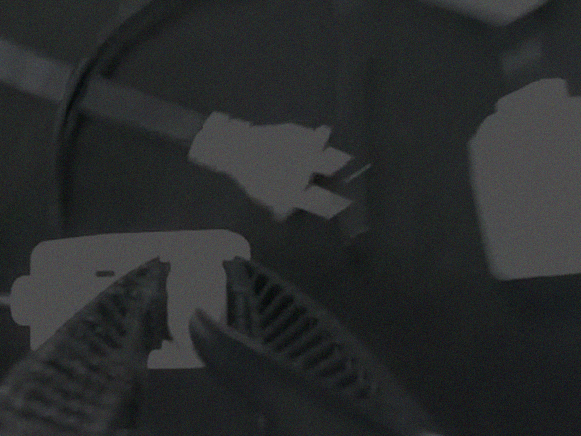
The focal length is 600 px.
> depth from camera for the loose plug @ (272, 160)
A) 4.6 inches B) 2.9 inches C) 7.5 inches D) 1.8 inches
C)
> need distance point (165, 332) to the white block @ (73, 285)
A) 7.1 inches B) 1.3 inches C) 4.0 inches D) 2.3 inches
B)
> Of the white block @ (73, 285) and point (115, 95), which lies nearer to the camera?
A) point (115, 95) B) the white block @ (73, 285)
B)
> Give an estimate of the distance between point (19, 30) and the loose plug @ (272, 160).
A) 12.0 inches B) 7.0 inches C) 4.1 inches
C)
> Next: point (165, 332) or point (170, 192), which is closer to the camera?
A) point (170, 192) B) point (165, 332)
B)
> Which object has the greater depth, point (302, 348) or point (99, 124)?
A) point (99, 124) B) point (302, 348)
A)
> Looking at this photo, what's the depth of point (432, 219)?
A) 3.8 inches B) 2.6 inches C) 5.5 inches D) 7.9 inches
D)
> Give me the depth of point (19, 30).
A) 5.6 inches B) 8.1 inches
B)
